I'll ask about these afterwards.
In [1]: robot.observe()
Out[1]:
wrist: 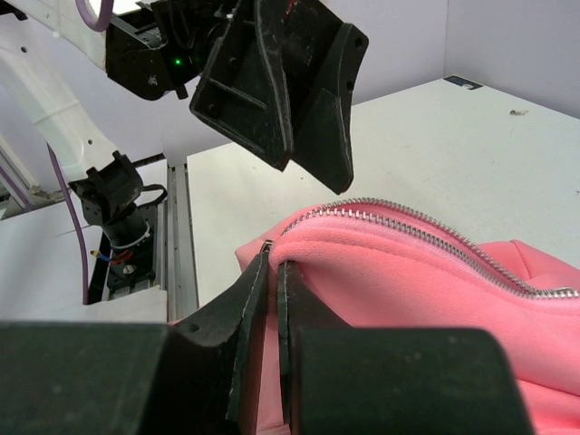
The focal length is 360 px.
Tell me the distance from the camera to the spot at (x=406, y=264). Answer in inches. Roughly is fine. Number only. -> 6
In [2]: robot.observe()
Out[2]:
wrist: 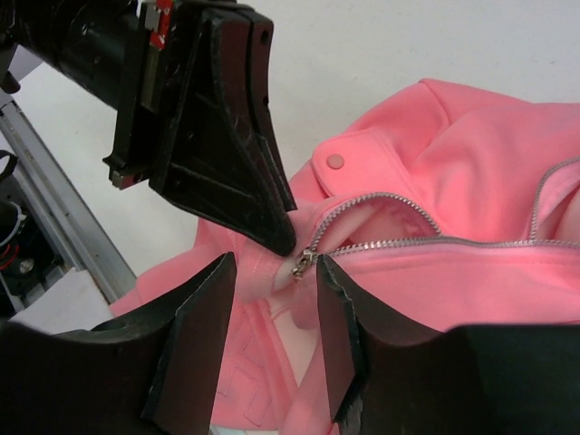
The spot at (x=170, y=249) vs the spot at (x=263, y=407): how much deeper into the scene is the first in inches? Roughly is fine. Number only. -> 4
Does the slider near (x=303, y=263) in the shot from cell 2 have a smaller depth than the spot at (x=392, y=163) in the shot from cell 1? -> Yep
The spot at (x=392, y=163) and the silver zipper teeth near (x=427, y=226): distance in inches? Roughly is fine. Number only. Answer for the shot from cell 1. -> 20
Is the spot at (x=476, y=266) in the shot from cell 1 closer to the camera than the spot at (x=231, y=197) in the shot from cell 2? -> Yep
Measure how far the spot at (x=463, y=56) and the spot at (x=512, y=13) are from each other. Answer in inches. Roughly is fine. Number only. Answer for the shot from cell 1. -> 6
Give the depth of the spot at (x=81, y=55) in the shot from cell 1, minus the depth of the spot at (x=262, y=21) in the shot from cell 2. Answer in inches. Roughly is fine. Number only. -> 20
